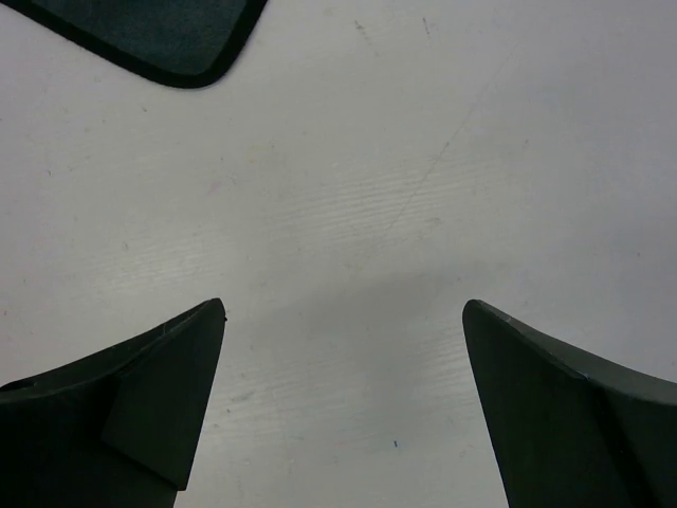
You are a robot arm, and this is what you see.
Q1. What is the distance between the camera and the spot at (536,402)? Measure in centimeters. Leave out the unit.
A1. 9.3

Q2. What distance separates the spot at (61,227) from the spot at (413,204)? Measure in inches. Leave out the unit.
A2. 9.5

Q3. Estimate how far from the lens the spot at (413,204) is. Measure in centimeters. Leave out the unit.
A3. 26.7

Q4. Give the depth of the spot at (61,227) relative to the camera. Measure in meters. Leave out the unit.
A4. 0.286

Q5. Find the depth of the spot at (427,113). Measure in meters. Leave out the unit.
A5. 0.265

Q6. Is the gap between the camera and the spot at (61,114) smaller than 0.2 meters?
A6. no

